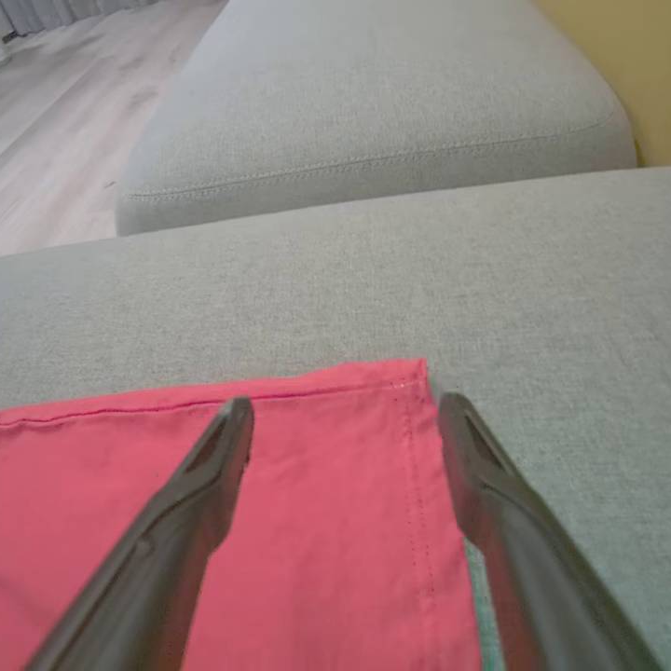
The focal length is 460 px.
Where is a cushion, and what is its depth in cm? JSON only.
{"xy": [351, 99], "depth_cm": 46.4}
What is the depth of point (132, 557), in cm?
6.7
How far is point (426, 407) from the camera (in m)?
0.184
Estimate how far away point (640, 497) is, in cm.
15.6
